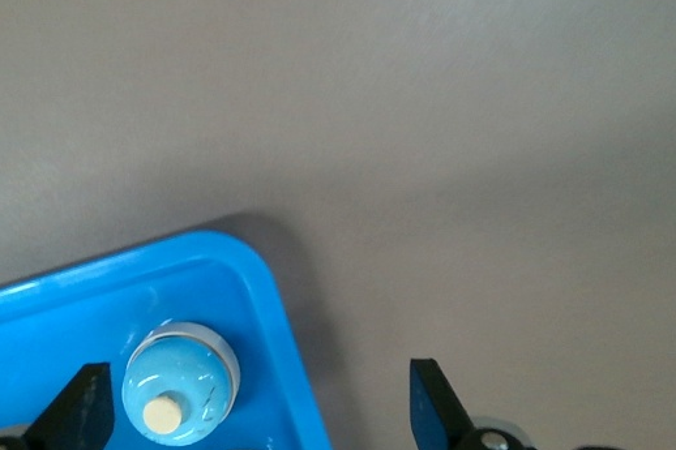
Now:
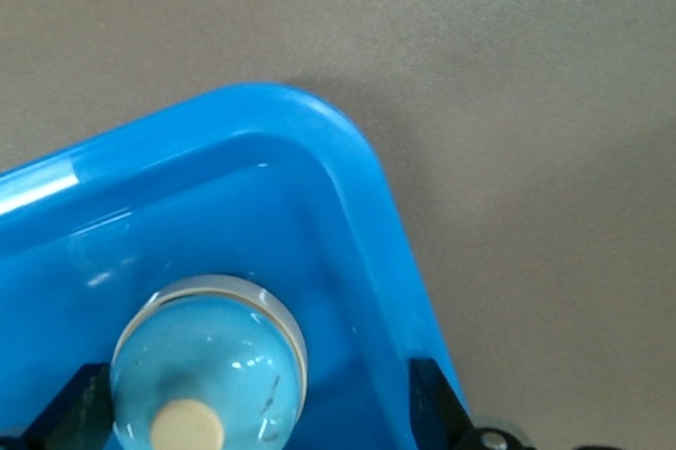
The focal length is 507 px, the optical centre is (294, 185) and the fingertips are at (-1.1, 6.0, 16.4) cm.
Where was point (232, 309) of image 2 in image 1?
[194, 346]
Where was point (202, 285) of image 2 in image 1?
[179, 330]
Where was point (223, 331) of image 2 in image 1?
[187, 359]
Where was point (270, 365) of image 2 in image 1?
[211, 379]
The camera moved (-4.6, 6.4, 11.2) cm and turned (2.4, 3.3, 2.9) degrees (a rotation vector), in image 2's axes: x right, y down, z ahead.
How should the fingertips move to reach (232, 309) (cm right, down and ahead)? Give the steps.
Match in image 1: (194, 346)
Lens distortion: small
Without the rotation = (194, 346) rotated by (-2.4, -3.3, -2.9) degrees = (171, 378)
Shift in y = 378 - 309 = 69 px
Pixels from centre = 378 - 185 = 193 px
Depth = (focal length * move down - pixels from centre * move ahead) / shift = (507 * 6.4 - 193 * 11.2) / 69 = (3244.8 - 2161.6) / 69 = 1083.2 / 69 = 15.7 cm
Right of the camera = (x - centre x) * depth / focal length = (232 - 294) * 15.7 / 507 = -1.9 cm
Down from the camera = (y - centre y) * depth / focal length = (309 - 185) * 15.7 / 507 = 3.8 cm
Offset = (right, down, depth) - fingertips = (-1.9, 3.8, 15.7) - (-1.1, 6.0, 16.4) = (-0.8, -2.2, -0.7) cm
Would closing now pinch that exact spot? no
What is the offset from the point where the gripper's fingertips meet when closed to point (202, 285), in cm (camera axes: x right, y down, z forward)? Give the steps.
Match in image 1: (179, 330)
Lens distortion: small
Without the rotation = (179, 330) rotated by (-2.4, -3.3, -2.9) degrees = (154, 362)
Shift in y = 362 - 285 = 77 px
Pixels from centre = 362 - 185 = 177 px
Depth = (focal length * move down - pixels from centre * move ahead) / shift = (507 * 6.4 - 177 * 11.2) / 77 = (3244.8 - 1982.4) / 77 = 1262.4 / 77 = 16.4 cm
Right of the camera = (x - centre x) * depth / focal length = (202 - 294) * 16.4 / 507 = -3.0 cm
Down from the camera = (y - centre y) * depth / focal length = (285 - 185) * 16.4 / 507 = 3.2 cm
Offset = (right, down, depth) - fingertips = (-3.0, 3.2, 16.4) - (-1.1, 6.0, 16.4) = (-1.9, -2.8, 0.0) cm
Would closing now pinch that exact spot? no
